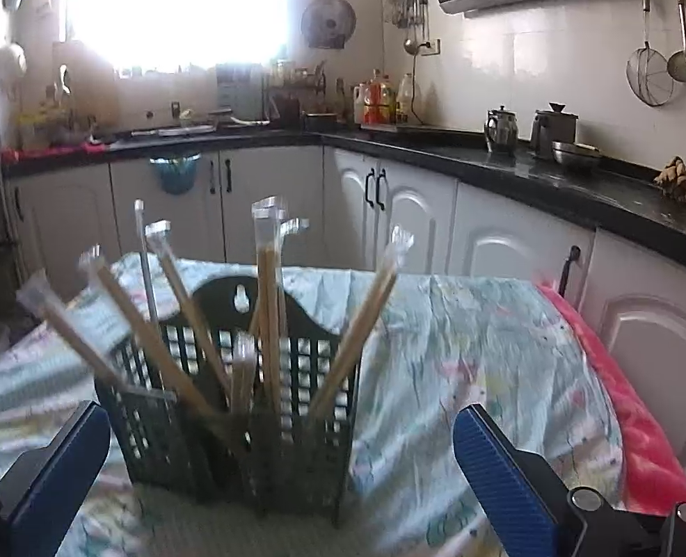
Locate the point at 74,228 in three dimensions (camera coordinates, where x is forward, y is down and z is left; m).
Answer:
(1.356, -0.196, 0.989)

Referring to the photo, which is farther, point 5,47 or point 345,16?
point 345,16

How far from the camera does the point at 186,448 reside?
26.4 centimetres

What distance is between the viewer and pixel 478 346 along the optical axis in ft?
1.67

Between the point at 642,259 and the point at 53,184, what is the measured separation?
169.6 centimetres

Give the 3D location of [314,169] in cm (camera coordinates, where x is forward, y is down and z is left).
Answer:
(166.0, -43.3, 10.8)

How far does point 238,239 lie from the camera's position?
1639 mm

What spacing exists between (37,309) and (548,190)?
73.9cm

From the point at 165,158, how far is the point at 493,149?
1109mm

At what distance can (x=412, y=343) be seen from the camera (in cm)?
51.7

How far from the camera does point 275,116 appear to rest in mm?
1940

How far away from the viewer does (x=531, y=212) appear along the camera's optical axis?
0.75 metres

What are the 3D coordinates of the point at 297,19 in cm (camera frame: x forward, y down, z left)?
(189.7, -132.7, 18.9)

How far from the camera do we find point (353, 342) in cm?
27.3

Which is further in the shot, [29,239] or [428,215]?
[29,239]

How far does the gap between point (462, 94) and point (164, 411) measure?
1.74m

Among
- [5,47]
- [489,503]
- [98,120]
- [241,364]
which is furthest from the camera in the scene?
[98,120]

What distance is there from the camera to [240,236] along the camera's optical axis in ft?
5.38

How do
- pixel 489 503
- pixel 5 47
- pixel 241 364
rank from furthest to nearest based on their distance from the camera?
1. pixel 5 47
2. pixel 241 364
3. pixel 489 503

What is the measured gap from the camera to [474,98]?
1570 millimetres

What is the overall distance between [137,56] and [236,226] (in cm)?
106.2

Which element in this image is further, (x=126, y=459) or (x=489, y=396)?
(x=489, y=396)

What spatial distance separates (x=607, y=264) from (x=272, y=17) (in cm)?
199.9
